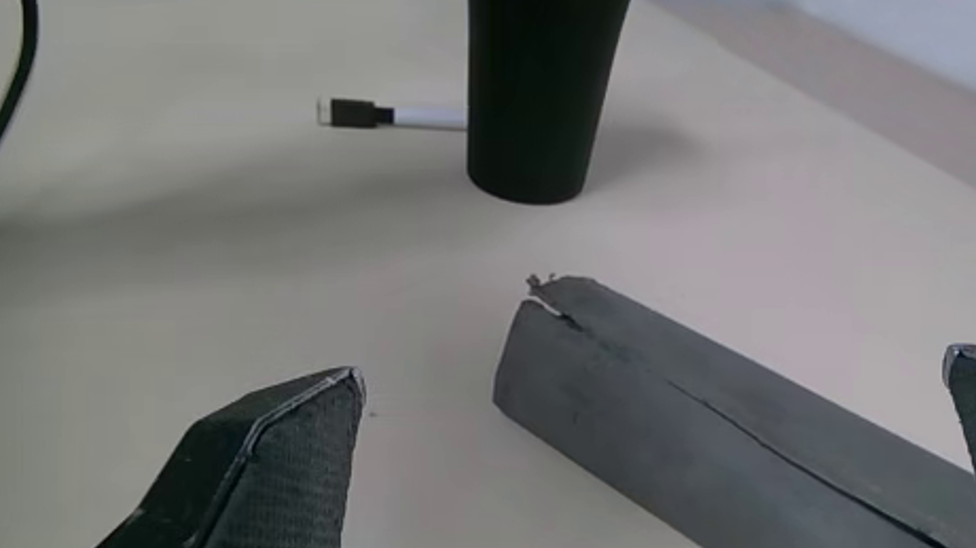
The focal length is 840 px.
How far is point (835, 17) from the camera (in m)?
0.821
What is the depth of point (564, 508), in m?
0.240
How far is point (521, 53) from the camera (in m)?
0.352
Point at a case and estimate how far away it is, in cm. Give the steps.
Pixel: (752, 472)
Edge pixels: (698, 542), (801, 387)
Span in the image = √((801 − 698)² + (542 − 387)²) = 186 px
Real span ≈ 5.4 cm
Distance = focal length × real span / span in the image = 840 × 5.4 / 186 = 24.4 cm
